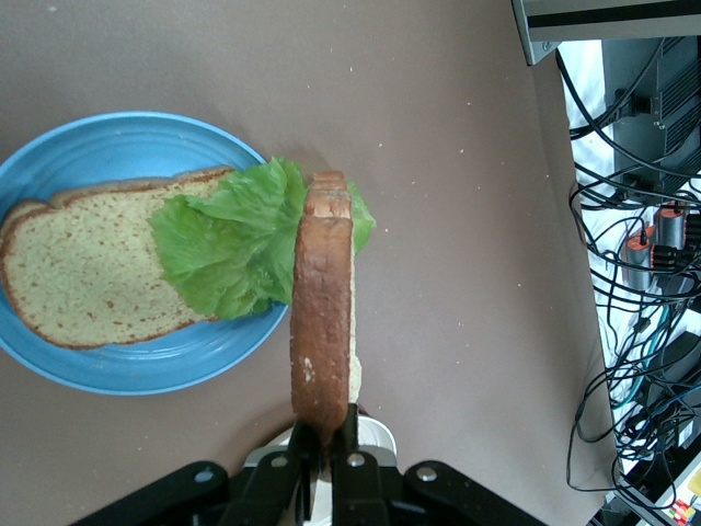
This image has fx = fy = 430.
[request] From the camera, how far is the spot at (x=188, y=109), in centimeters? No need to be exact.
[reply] about 28 centimeters
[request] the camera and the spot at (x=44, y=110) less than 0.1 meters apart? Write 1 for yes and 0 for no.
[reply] 0
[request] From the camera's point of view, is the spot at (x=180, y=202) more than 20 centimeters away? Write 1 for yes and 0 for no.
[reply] 1
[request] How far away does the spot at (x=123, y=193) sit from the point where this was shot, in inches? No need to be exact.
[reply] about 10 inches
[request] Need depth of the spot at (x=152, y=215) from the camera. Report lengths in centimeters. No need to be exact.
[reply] about 27 centimeters
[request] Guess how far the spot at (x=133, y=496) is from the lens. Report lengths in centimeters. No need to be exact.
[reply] about 10 centimeters
